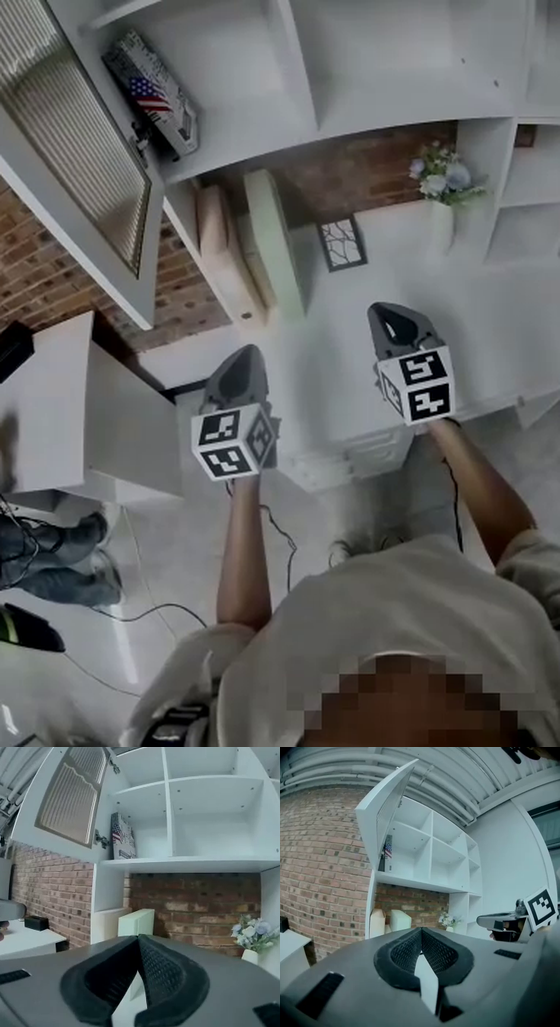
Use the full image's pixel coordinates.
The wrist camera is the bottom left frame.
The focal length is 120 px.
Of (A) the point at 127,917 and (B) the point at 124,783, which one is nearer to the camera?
(A) the point at 127,917

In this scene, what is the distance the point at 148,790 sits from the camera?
0.423 meters

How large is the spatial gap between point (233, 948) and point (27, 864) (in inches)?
86.35

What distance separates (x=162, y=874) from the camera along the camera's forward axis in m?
0.678

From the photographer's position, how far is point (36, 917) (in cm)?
97.8

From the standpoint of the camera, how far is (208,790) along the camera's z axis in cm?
37.9

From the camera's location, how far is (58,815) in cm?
28.2

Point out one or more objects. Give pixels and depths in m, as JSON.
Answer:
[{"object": "door", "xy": [72, 790], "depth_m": 0.303}]

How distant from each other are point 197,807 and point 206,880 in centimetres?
37.2

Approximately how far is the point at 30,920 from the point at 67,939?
40.2 centimetres

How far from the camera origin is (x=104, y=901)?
0.516 meters

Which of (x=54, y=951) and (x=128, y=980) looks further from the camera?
(x=54, y=951)

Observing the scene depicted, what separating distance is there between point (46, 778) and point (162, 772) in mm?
669

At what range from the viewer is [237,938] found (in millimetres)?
388

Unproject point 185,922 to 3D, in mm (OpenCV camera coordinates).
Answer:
(241, 189, 628)

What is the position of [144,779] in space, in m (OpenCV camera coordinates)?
(0.033, -0.698, 0.631)

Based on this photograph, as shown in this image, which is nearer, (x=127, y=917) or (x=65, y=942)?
(x=127, y=917)

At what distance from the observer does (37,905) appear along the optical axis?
1.124m
